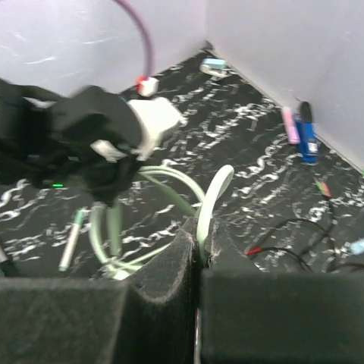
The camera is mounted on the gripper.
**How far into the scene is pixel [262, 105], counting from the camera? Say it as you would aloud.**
eighty-seven centimetres

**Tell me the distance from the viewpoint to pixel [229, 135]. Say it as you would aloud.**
eighty-one centimetres

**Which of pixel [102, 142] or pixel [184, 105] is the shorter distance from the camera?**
pixel [102, 142]

